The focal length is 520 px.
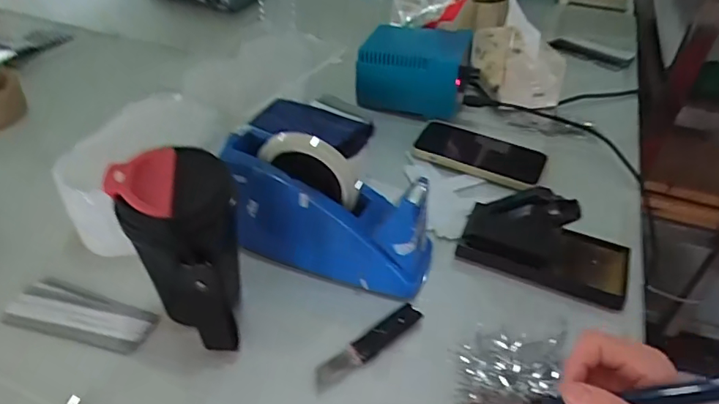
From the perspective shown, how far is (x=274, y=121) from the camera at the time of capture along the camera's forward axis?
1.840 feet

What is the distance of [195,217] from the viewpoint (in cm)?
38.6

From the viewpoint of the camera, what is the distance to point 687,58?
0.914 m

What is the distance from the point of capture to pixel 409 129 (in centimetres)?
69.0

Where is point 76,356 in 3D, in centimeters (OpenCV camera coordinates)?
(-23.1, 12.6, 42.6)

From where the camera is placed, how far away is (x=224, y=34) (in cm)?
98.3

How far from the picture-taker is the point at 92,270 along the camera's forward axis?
506 mm

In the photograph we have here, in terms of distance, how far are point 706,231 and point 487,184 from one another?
779 mm

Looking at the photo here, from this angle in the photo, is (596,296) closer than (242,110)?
Yes

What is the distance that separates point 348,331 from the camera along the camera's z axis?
17.66 inches

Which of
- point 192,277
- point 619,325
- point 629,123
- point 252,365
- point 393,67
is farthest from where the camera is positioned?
point 629,123

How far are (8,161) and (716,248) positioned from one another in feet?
4.364

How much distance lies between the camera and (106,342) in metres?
0.438

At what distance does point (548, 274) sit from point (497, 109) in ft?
0.930

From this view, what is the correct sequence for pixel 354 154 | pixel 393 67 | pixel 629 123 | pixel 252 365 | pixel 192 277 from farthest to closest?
pixel 629 123, pixel 393 67, pixel 354 154, pixel 252 365, pixel 192 277

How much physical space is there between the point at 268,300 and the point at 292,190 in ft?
0.342

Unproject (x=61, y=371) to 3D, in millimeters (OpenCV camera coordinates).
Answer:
(-236, 135, 415)

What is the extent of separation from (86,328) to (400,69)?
17.88 inches

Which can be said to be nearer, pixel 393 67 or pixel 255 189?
pixel 255 189

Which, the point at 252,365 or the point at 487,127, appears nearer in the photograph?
the point at 252,365

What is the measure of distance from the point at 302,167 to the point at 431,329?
182mm

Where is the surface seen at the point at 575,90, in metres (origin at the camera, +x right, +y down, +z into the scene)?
(0.307, -0.159, 0.744)

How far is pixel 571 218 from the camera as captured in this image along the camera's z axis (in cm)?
48.3
